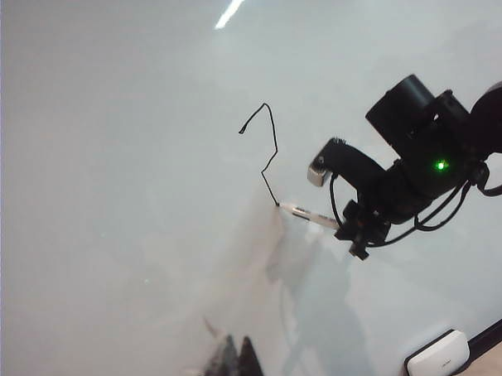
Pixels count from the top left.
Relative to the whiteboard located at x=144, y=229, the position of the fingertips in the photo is lower.
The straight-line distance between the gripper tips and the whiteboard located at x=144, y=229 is 431 millimetres.
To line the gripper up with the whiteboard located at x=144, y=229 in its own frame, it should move 162 millimetres to the left and 196 millimetres down.
